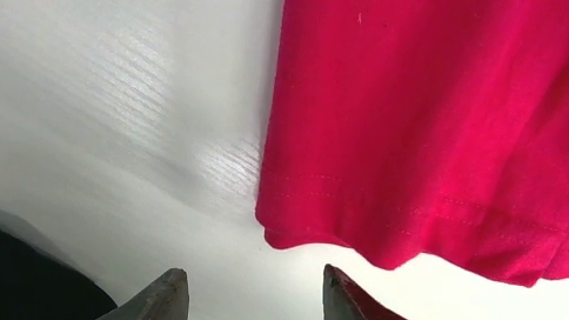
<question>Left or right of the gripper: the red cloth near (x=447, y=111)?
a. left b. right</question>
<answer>b.</answer>
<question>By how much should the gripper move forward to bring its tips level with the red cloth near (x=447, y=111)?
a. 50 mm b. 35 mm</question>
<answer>b.</answer>
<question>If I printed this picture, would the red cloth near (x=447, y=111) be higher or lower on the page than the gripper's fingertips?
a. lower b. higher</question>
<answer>b.</answer>
